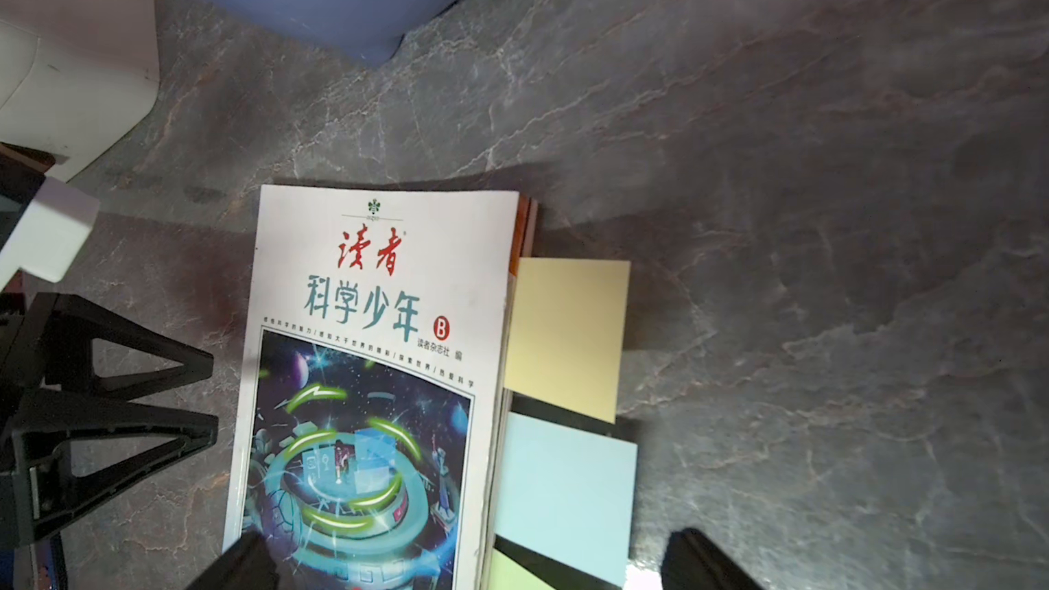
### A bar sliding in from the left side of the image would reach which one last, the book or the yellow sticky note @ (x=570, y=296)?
the yellow sticky note

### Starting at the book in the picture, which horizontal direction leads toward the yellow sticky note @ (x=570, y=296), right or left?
right

